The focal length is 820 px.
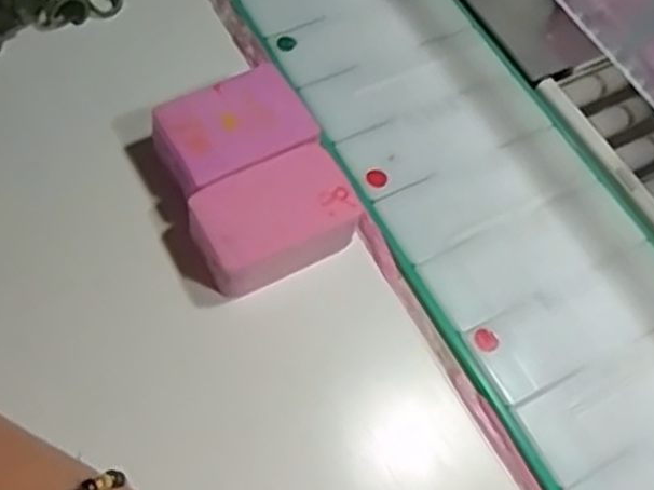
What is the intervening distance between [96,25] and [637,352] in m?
0.320

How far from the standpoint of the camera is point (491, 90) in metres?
0.439

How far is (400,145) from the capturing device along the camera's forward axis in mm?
416

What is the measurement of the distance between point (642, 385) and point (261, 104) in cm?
21.3

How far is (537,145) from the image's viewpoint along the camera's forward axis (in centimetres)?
42.6

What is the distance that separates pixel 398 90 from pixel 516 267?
0.372ft

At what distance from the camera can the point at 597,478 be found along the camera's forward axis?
0.349 meters

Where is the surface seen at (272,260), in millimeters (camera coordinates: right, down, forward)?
(-25, 7, 364)

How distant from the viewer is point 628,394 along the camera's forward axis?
367mm

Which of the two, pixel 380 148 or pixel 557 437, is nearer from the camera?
pixel 557 437

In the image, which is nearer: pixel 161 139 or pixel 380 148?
pixel 161 139

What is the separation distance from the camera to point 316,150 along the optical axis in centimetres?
38.2

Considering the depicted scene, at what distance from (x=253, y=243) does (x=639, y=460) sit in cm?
18.7

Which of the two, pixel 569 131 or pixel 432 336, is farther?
pixel 569 131

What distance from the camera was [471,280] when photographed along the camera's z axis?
383 mm

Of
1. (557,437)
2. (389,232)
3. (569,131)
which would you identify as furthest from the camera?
(569,131)

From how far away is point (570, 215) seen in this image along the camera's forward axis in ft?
1.336

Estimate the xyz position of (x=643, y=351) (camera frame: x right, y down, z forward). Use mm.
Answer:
(141, 47, 377)

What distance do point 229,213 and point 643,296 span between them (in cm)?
19.7

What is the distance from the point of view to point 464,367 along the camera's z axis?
1.214ft

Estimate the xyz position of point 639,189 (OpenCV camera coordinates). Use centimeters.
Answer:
(16.0, -2.9, 43.2)

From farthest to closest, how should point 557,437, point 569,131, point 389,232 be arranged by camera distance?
point 569,131
point 389,232
point 557,437

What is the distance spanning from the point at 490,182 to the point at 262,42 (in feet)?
0.471
